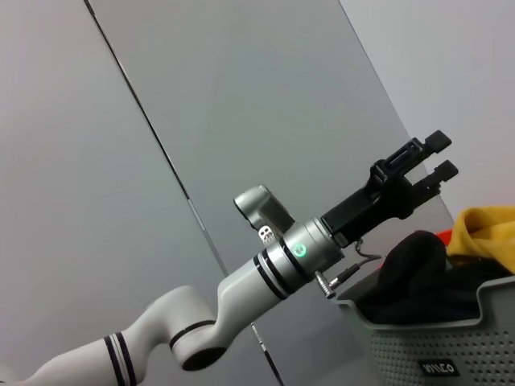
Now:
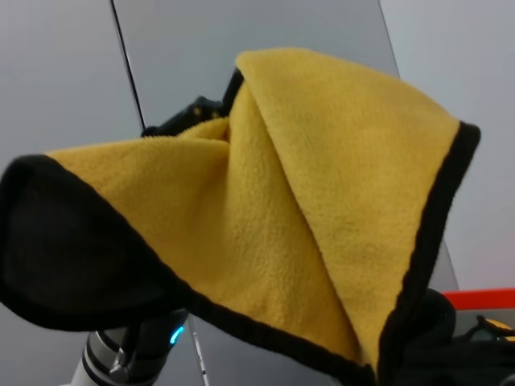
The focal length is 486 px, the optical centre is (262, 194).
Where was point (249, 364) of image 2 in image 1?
[293, 326]
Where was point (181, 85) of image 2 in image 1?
[185, 111]
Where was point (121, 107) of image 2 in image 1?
[140, 141]
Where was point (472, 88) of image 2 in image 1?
[427, 59]
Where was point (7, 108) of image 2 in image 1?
[50, 164]
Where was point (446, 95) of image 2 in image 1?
[408, 68]
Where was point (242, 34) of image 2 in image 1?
[225, 55]
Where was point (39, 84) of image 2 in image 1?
[70, 138]
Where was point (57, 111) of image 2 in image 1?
[90, 157]
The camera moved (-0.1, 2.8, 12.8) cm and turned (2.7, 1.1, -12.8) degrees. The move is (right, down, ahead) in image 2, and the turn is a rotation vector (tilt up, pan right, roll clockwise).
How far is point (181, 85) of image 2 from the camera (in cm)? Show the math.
Match in image 1: (185, 111)
Lens distortion: small
Without the rotation = (185, 111) rotated by (-2.7, -1.1, 12.8) degrees = (194, 118)
Shift in y = 118 - 85 = 33 px
Pixels from centre = 118 - 194 = -76 px
Depth = (focal length × move down - pixels from centre × move ahead) / shift = (486 × 2.8 - (-76) × 12.8) / 33 = (1360.8 - (-972.8)) / 33 = 2333.6 / 33 = 70.7 cm
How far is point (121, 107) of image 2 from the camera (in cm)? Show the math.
Match in image 1: (140, 141)
Lens distortion: small
Without the rotation = (140, 141) rotated by (-2.7, -1.1, 12.8) degrees = (143, 137)
Shift in y = 137 - 107 = 30 px
Pixels from centre = 137 - 194 = -57 px
Depth = (focal length × move down - pixels from centre × move ahead) / shift = (486 × 2.8 - (-57) × 12.8) / 30 = (1360.8 - (-729.6)) / 30 = 2090.4 / 30 = 69.7 cm
